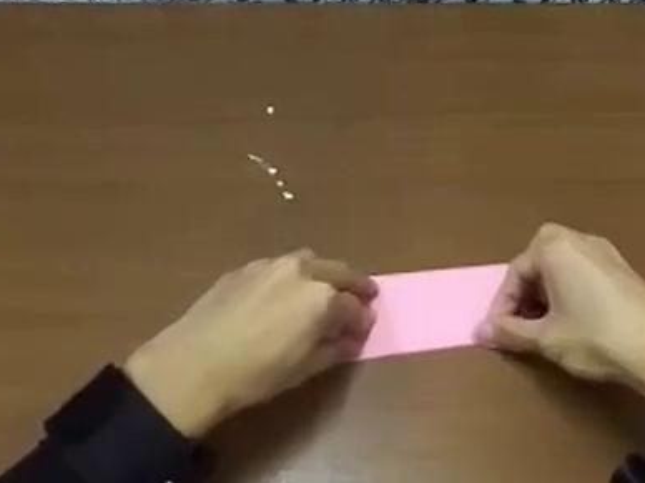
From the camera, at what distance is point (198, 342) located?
513mm

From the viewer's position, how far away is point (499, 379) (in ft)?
2.026

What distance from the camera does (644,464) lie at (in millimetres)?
557

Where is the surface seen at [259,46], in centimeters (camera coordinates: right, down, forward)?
(-6.2, -19.2, 84.3)

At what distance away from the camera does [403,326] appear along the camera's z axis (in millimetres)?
644

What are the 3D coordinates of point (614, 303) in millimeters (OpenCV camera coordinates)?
(182, 38, 547)

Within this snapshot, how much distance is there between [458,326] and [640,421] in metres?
0.136

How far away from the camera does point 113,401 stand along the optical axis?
0.497 metres

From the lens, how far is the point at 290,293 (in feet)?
1.778

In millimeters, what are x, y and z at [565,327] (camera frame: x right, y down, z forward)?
(157, 55, 570)

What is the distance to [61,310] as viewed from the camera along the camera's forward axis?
0.716 meters

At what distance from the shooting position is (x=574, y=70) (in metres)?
0.826

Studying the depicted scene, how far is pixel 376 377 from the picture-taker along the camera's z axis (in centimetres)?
62.2
